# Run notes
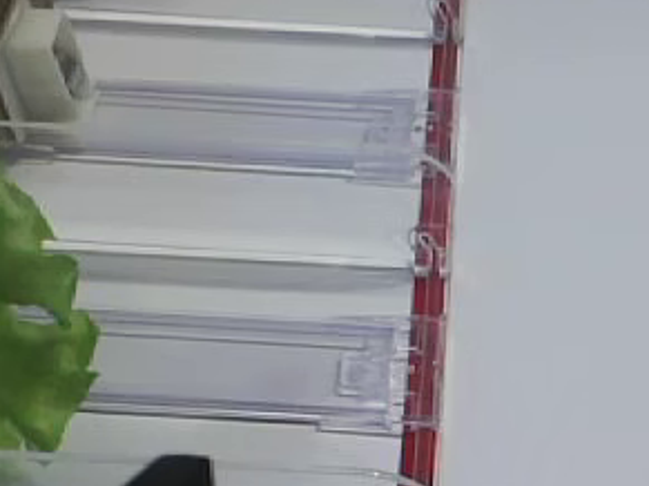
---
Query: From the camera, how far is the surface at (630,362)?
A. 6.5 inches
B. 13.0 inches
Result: B. 13.0 inches
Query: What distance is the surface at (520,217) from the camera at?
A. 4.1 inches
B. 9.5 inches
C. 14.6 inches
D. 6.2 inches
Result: C. 14.6 inches
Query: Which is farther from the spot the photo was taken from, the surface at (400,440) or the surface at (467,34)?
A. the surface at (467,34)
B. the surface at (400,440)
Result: A. the surface at (467,34)
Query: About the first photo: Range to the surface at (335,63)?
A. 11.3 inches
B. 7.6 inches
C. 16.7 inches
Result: C. 16.7 inches
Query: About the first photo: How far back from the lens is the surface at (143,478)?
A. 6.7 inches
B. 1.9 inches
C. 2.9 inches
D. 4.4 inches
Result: D. 4.4 inches
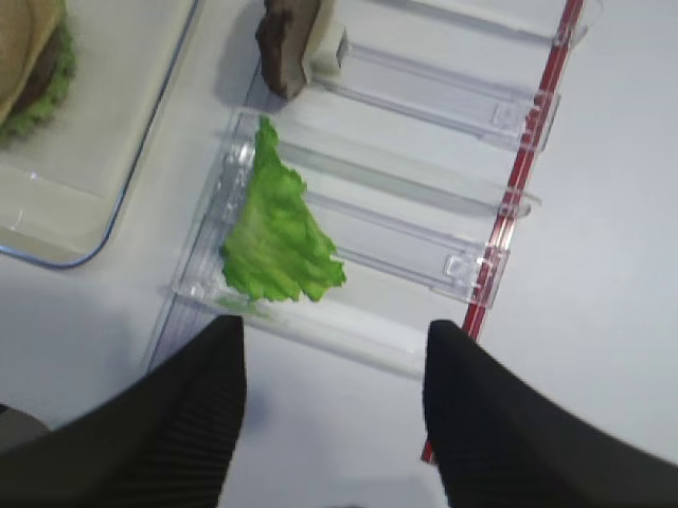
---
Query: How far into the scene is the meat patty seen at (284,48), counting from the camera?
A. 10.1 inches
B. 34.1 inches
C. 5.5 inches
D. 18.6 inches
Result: A. 10.1 inches
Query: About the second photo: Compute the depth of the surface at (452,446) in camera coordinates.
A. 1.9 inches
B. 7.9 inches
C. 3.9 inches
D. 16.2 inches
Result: C. 3.9 inches
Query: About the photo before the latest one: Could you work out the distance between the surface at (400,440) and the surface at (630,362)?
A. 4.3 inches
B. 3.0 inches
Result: B. 3.0 inches
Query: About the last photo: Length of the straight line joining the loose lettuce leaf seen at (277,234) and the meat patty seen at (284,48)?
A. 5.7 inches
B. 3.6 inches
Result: B. 3.6 inches
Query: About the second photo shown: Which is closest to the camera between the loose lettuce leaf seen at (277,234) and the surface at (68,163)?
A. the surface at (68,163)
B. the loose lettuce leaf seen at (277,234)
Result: B. the loose lettuce leaf seen at (277,234)
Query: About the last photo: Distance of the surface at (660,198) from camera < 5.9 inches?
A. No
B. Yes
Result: A. No
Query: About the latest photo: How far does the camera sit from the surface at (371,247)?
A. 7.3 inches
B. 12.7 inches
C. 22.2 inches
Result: B. 12.7 inches
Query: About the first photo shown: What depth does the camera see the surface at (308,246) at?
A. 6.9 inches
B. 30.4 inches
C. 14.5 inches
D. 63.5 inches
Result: C. 14.5 inches
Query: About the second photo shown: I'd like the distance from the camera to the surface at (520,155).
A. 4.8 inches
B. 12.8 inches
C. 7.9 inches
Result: B. 12.8 inches
